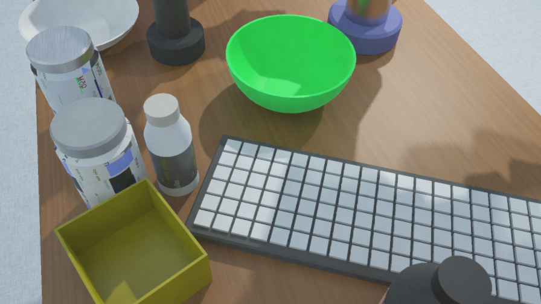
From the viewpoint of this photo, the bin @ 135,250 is 41 centimeters away.
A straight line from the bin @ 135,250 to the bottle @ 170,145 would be 11 centimeters long.
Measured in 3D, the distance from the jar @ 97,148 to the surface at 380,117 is 34 centimeters.
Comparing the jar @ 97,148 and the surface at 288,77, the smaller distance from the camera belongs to the jar @ 97,148.
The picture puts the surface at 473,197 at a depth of 44 centimeters.
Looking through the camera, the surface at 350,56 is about 52 centimeters away.
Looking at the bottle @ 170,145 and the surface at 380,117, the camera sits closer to the bottle @ 170,145.
